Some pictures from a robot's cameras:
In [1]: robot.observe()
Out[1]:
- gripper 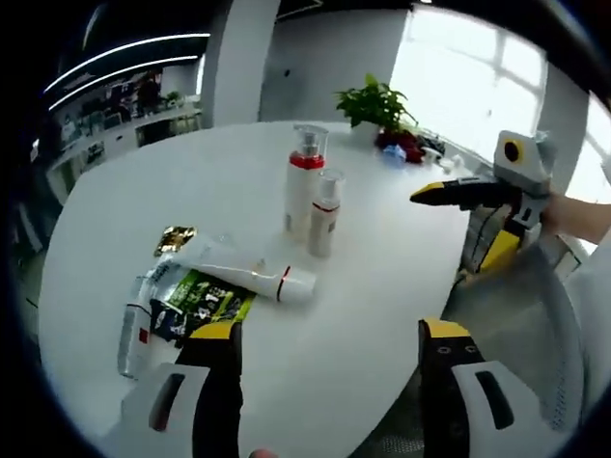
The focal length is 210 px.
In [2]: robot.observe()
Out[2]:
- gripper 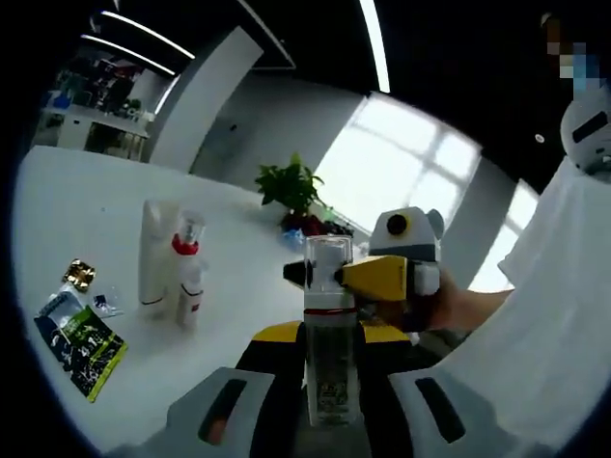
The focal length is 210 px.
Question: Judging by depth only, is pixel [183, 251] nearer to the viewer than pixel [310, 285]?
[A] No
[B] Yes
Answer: A

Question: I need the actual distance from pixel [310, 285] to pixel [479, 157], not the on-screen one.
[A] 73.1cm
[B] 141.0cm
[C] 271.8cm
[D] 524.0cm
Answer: C

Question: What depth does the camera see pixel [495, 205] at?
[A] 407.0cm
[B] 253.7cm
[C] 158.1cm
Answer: C

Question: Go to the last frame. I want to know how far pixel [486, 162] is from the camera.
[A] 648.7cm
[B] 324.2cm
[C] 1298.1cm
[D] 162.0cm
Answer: D

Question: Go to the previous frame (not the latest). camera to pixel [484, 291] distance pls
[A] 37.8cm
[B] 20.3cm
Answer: B

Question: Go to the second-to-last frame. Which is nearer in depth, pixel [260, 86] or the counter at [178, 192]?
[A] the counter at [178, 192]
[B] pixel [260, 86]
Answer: A

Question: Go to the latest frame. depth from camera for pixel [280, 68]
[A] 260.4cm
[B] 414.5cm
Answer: A

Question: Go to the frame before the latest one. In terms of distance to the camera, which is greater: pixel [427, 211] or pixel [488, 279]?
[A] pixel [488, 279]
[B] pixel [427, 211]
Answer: B

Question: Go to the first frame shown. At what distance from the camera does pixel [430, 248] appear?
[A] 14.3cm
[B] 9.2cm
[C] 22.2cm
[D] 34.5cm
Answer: D

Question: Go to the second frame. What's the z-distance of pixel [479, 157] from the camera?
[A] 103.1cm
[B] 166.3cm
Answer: B

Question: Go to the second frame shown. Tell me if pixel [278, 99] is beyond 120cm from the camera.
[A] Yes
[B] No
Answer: A

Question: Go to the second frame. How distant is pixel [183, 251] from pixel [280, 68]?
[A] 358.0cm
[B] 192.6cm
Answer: A

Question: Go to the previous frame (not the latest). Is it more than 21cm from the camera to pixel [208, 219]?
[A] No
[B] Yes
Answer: B

